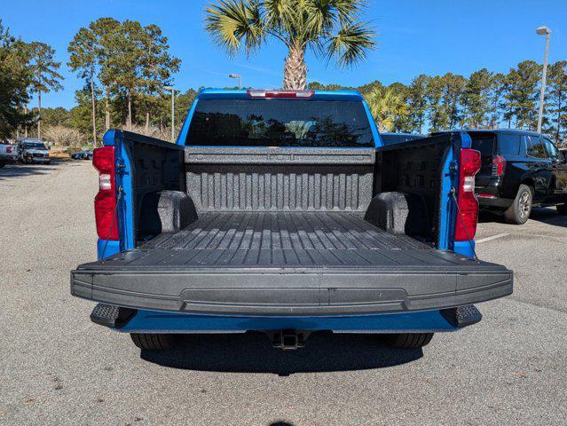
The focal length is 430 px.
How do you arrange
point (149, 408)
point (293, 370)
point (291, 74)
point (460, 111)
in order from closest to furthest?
point (149, 408) → point (293, 370) → point (291, 74) → point (460, 111)

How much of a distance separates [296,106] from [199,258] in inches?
92.6

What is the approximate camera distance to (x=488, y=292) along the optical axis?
226 centimetres

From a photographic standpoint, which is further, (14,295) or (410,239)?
(14,295)

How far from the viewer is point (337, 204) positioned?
4309mm

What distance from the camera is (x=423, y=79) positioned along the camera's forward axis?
237 feet

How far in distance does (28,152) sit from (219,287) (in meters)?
36.6

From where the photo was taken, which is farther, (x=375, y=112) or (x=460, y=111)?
(x=460, y=111)

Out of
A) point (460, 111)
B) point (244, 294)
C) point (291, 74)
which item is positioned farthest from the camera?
point (460, 111)

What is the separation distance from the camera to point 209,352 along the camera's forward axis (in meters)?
3.27

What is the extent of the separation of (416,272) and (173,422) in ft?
5.17

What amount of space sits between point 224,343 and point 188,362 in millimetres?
396

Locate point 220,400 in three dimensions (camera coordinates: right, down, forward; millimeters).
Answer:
(-386, 1149, 2615)

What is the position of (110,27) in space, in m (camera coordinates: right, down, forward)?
(-21.40, -22.99, 52.84)

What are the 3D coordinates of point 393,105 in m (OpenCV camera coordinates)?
(7.23, -7.08, 28.06)

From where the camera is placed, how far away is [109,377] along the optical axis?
2.88 meters

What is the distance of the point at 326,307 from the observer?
2.11 m

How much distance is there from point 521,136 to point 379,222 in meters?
7.08

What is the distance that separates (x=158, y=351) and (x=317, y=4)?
10922 millimetres

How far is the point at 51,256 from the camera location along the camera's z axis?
627 cm

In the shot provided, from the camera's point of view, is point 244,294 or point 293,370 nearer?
point 244,294

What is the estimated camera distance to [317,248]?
278 centimetres

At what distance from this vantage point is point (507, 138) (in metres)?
8.74
